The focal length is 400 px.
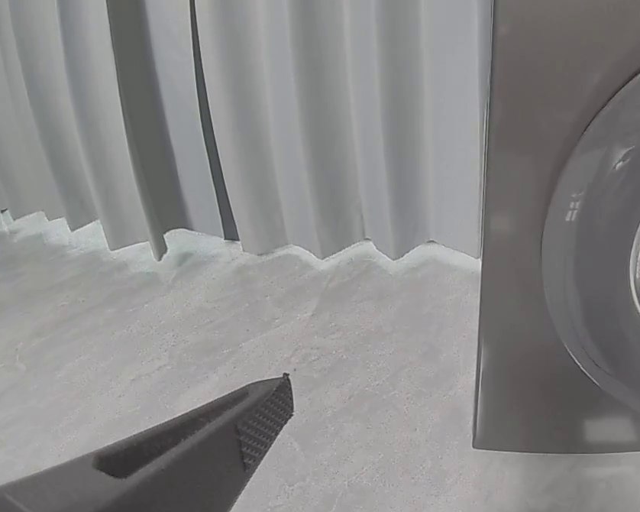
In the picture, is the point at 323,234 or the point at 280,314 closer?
the point at 280,314

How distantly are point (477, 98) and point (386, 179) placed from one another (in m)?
0.31

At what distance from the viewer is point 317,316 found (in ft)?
3.29

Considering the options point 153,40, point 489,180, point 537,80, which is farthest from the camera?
point 153,40

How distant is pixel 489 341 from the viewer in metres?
0.46

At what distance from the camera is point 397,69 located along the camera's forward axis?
0.84 meters

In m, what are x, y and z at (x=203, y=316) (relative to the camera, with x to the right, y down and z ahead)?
(-0.300, 0.156, 1.070)

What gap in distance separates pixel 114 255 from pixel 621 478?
4.938 feet

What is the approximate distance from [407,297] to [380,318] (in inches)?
3.78

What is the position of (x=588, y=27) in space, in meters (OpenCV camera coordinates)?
(0.205, -0.183, 0.232)

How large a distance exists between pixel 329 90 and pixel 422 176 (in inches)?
12.90

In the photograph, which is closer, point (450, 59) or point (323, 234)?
point (450, 59)

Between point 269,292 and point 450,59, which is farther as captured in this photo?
point 269,292

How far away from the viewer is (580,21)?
0.23m

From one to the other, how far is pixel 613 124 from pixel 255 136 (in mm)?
948

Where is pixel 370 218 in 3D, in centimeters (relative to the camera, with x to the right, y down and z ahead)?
(13.8, -10.4, 111.3)

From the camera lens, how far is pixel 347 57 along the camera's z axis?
89.1 cm

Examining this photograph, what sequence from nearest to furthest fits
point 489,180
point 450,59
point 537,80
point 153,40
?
point 537,80, point 489,180, point 450,59, point 153,40

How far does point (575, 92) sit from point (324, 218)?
875 millimetres

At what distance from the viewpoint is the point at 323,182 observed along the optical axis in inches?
41.96

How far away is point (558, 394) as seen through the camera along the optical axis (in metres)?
0.47

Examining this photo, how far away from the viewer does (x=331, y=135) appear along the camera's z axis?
100.5 centimetres

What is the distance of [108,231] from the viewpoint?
1.25 meters
